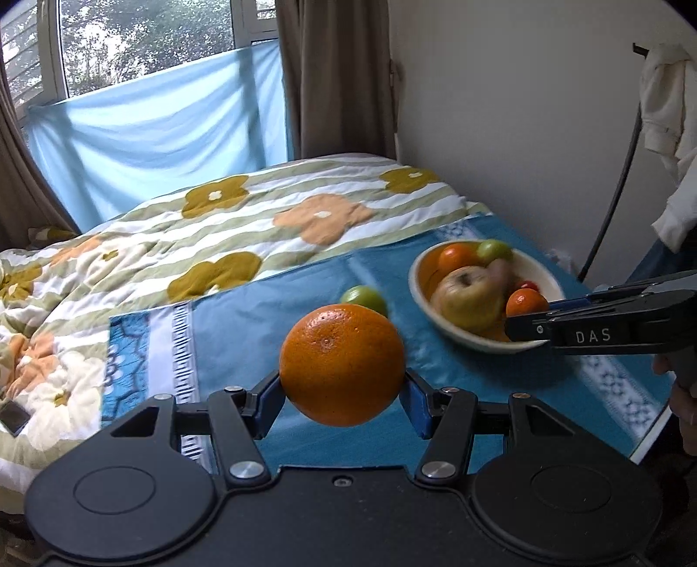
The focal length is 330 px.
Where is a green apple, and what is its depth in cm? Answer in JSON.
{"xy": [364, 296], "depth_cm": 34.5}
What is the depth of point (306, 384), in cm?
12.7
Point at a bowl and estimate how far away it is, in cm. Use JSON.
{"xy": [424, 276], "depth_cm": 40.8}
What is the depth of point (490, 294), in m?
0.312
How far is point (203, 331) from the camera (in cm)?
38.2
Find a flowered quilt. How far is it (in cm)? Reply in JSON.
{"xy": [185, 244], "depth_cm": 91.7}
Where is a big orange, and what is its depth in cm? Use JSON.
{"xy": [342, 357], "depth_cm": 12.5}
